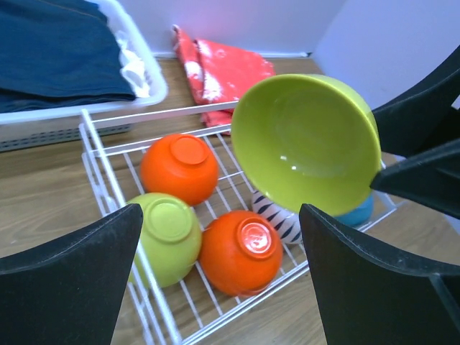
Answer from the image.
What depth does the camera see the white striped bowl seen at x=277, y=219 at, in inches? 15.3 inches
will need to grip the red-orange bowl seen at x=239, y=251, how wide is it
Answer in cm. 9.9 centimetres
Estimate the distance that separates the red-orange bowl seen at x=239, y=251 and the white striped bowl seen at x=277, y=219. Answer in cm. 9.1 centimetres
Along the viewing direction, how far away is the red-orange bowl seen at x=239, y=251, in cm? 32.0 centimetres
